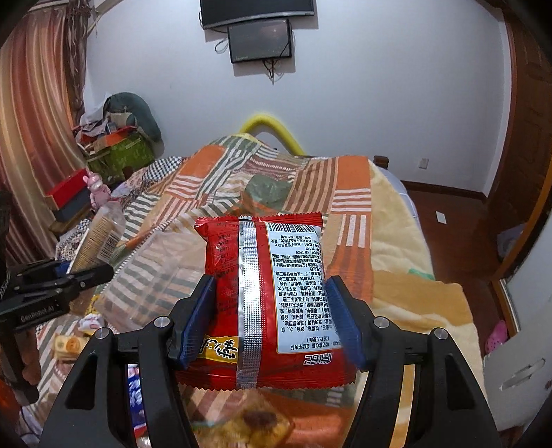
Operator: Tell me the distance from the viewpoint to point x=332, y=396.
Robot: 160 mm
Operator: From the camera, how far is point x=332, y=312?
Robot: 92 mm
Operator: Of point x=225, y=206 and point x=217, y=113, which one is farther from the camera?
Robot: point x=217, y=113
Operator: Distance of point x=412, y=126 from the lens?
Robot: 1243 mm
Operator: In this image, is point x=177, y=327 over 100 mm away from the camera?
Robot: no
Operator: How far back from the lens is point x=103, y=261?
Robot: 154 mm
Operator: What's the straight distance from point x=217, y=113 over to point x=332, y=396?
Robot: 1662 mm
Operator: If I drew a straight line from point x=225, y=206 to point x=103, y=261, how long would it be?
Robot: 361 mm
